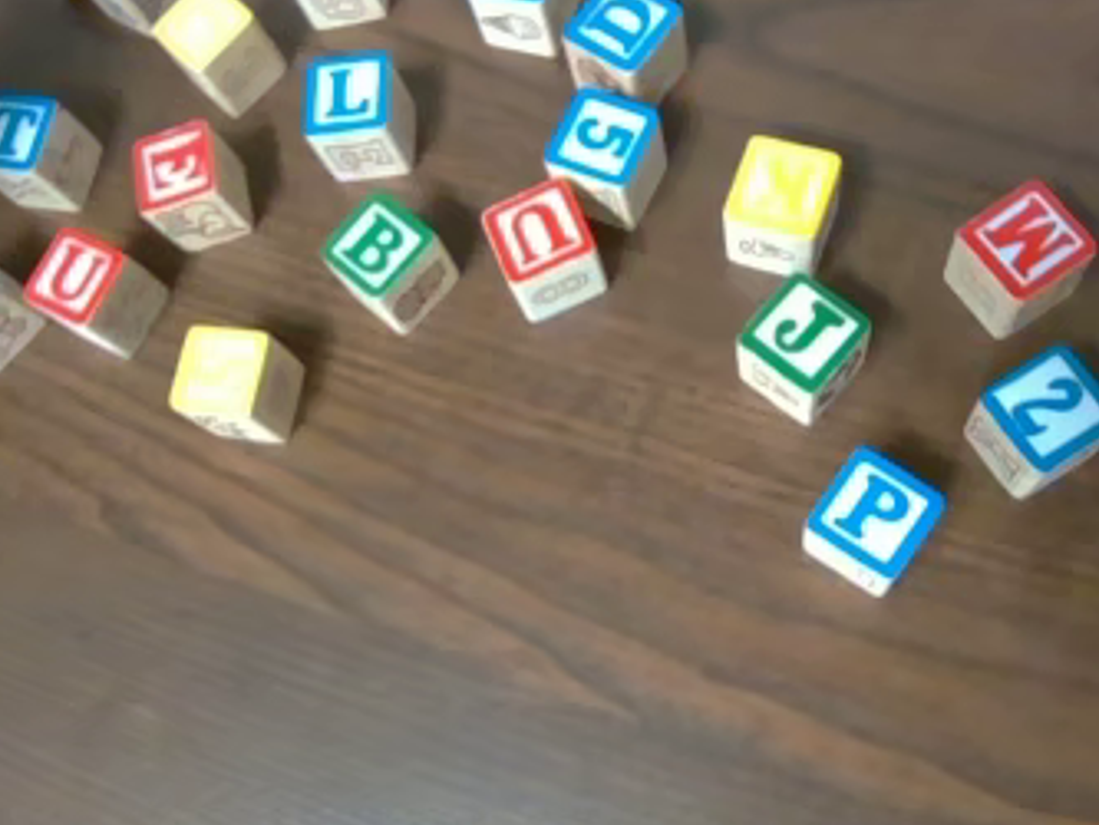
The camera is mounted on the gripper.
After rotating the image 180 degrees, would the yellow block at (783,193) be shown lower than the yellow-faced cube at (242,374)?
Yes.
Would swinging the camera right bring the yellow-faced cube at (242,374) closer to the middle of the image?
No.
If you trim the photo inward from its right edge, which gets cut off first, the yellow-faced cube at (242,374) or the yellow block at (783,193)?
The yellow block.
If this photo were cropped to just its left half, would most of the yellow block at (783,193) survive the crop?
No.
